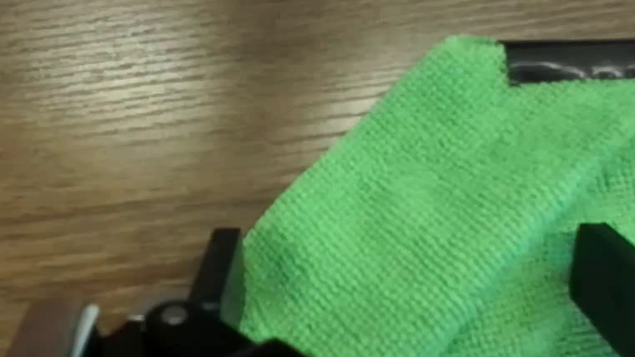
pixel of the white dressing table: not in frame
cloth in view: yes
